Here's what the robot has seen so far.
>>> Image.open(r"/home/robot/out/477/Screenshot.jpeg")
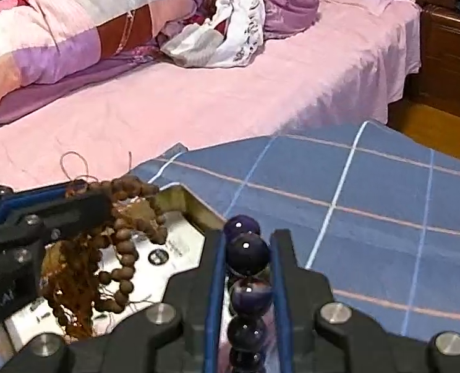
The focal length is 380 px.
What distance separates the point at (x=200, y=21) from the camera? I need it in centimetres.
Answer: Around 100.1 centimetres.
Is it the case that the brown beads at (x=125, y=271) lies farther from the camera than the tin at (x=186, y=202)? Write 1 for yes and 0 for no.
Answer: 0
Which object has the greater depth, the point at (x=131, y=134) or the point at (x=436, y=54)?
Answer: The point at (x=436, y=54).
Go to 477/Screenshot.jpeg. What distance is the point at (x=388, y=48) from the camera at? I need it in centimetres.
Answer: Around 113.0 centimetres.
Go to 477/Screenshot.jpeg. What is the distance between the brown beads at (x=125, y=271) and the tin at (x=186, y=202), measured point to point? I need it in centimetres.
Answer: Around 16.1 centimetres.
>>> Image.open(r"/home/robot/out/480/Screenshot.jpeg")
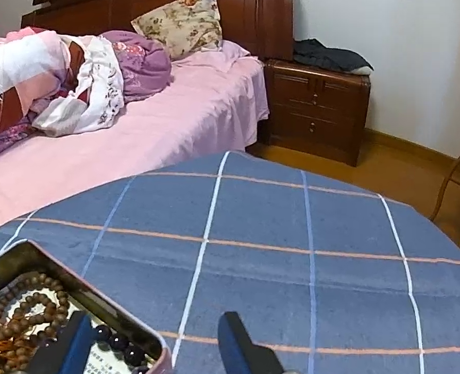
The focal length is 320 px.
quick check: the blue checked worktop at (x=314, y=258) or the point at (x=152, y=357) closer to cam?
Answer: The point at (x=152, y=357).
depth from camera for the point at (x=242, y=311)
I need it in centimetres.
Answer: Around 21.0 centimetres.
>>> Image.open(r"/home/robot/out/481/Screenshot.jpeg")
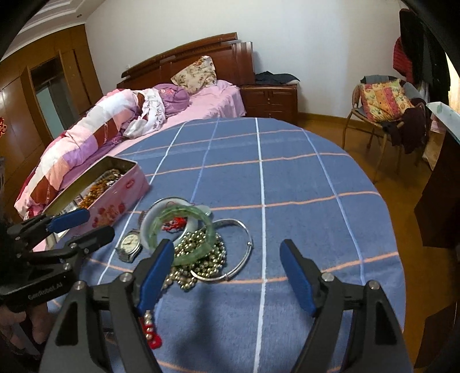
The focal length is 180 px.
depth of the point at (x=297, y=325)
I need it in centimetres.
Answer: Around 9.8 centimetres.
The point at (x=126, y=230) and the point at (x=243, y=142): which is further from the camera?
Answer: The point at (x=243, y=142).
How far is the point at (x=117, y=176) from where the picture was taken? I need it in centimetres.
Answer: Around 30.7 centimetres.
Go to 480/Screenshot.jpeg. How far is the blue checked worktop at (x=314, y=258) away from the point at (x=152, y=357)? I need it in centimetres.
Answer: Around 15.1 centimetres.
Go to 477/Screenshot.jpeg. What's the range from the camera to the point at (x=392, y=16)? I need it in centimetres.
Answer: Around 124.0 centimetres.
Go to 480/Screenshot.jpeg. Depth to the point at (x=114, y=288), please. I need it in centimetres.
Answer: Around 22.0 centimetres.
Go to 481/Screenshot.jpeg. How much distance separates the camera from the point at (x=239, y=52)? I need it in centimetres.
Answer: Around 127.6 centimetres.
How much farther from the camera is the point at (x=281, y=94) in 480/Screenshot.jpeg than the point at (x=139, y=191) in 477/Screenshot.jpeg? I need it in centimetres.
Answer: 133.8 centimetres.
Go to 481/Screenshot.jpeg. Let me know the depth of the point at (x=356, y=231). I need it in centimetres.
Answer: Around 13.7 centimetres.
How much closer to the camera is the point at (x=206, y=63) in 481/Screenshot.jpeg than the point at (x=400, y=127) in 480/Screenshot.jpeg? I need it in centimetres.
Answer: 41.0 centimetres.
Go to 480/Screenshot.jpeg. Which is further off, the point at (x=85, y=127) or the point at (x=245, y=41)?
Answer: The point at (x=245, y=41).
